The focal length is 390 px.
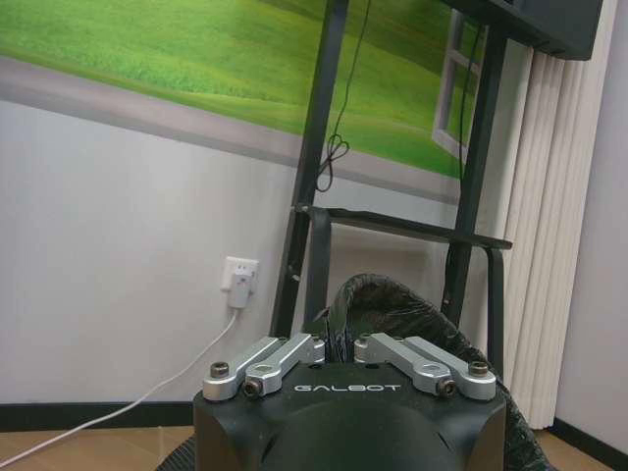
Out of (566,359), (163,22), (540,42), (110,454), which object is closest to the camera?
(110,454)

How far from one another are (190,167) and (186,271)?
251 mm

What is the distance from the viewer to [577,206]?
4.100 ft

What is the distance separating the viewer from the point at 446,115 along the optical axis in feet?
3.95

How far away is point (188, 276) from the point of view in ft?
3.10

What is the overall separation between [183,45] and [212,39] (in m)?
0.07

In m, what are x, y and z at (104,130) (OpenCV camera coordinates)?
(-0.465, -0.245, 0.850)

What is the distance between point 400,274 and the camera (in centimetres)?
118.1

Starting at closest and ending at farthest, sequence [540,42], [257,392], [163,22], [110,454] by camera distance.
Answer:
[257,392] → [110,454] → [163,22] → [540,42]

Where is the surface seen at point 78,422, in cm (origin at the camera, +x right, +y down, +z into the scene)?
(-52.9, 40.5, 86.3)

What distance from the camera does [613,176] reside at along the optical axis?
4.043 feet

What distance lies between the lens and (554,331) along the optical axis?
1.25 m

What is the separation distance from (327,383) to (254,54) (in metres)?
0.97

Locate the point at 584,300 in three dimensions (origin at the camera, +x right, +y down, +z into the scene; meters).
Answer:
(0.884, 0.194, 1.263)

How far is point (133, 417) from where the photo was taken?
2.994 feet

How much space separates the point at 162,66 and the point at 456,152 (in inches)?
34.70

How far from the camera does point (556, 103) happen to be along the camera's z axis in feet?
3.90

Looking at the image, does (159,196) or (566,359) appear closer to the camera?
(159,196)

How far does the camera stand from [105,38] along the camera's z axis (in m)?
0.84

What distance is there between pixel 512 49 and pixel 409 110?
38.6 cm

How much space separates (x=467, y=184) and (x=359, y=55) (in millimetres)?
478

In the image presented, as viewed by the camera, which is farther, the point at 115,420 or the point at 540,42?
the point at 540,42

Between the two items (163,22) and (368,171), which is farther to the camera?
(368,171)
